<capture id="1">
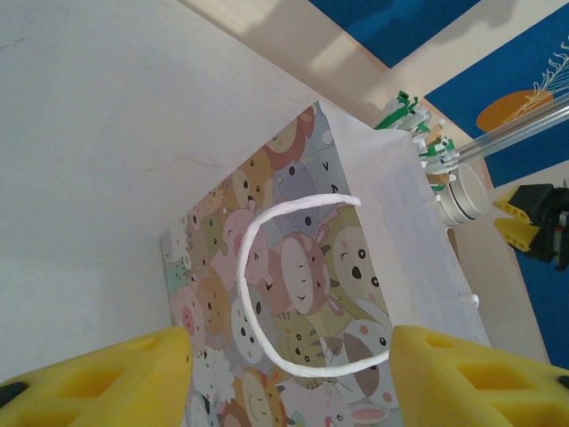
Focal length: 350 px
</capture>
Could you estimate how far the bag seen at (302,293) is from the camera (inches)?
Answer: 9.1in.
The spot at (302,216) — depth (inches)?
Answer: 9.1in.
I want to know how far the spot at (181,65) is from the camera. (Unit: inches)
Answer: 20.4in.
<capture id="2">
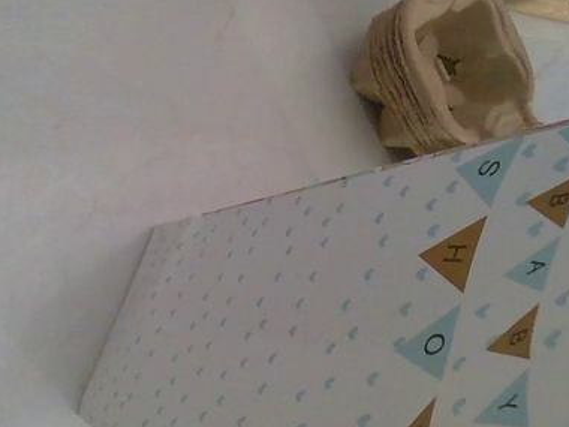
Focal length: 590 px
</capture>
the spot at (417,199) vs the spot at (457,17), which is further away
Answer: The spot at (457,17).
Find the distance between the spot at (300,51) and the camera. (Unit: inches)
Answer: 16.3in.
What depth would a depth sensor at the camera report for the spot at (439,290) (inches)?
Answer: 4.8in.
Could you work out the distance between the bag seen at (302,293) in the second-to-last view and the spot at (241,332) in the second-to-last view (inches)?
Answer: 3.2in.
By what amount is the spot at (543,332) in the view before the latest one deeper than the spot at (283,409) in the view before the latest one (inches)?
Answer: 18.8in.
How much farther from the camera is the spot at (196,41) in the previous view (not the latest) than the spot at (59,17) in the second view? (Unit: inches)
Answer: 9.2in.
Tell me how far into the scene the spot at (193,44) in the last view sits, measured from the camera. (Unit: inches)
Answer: 14.5in.
